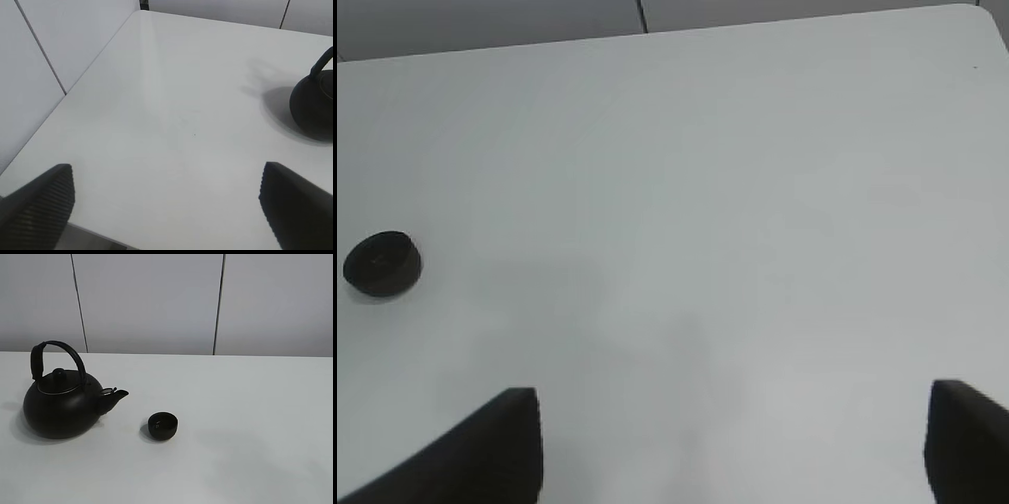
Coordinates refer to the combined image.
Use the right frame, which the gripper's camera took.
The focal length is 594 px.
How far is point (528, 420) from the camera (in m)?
0.112
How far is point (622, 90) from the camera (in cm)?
54.0
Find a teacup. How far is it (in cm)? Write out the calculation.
Location: (383, 265)
Endpoints: (368, 237), (397, 296)
Span in the image = sqrt((397 - 368)^2 + (296 - 237)^2) = 66 px
True span ≈ 5.0 cm
Distance = focal length * true span / span in the image = 594 * 5.0 / 66 = 45.0 cm
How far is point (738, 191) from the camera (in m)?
0.464
